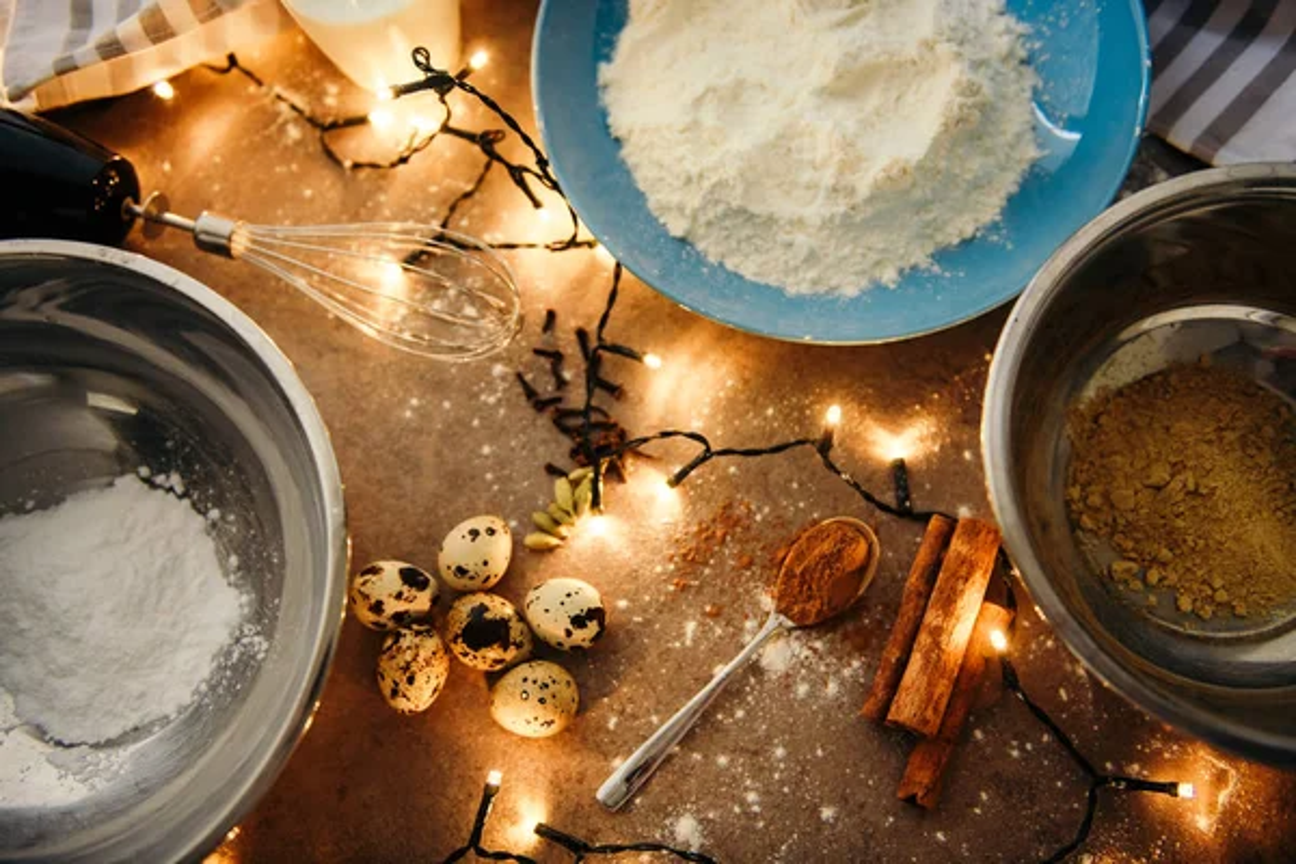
Guess the length of the metal spoon seen at (720,681). (Unit: cm) Answer in a sentence.
Answer: That's around 13.8 cm.
Longest side of the spoon with brown powder seen at (795,605) — how long in cm? Answer in a sentence.
Answer: I'd put the spoon with brown powder seen at (795,605) at 13.9 cm.
Does a 1.6 cm opening suffice to grasp the speckled quail egg seen at (534,700) across its width? Return a boolean.
Answer: false
